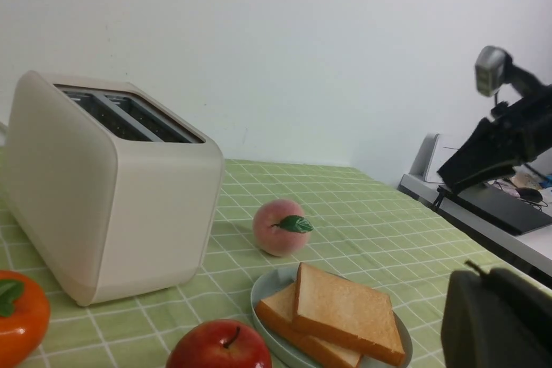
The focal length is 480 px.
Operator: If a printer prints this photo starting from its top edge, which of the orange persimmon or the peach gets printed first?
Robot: the peach
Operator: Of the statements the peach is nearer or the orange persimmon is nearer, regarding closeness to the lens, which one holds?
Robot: the orange persimmon is nearer
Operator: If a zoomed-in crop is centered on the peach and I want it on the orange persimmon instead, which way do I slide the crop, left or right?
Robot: left
